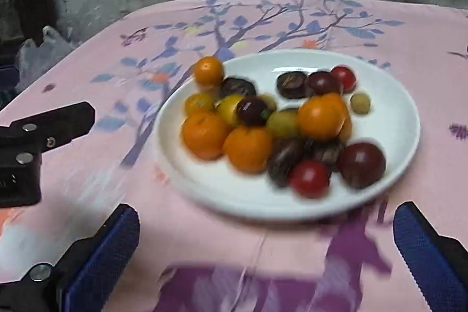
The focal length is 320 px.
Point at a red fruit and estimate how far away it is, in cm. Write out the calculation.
Location: (309, 178)
Opposite edges: (289, 174), (329, 183)
Span in pixels = √((329 - 289)² + (183 - 174)²) = 41 px
True span ≈ 3.0 cm
Distance from the camera = focal length · true span / span in pixels = 320 · 3.0 / 41 = 23.4 cm
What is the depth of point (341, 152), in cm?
23.6
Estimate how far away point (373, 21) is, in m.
0.527
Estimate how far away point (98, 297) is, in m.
0.072
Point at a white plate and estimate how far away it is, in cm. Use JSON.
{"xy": [201, 176], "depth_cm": 27.1}
